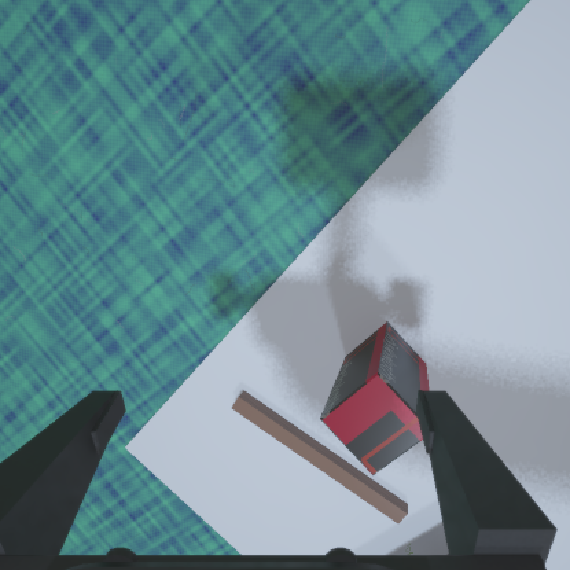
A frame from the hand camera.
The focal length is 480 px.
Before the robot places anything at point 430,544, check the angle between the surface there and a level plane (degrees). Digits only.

90

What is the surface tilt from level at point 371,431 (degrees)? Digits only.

0

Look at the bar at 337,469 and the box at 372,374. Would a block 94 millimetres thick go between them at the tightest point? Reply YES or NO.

NO

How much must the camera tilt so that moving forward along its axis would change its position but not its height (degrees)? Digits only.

73

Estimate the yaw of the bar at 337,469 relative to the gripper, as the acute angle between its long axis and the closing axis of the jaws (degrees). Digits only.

34

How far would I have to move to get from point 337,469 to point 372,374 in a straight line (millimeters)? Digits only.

110

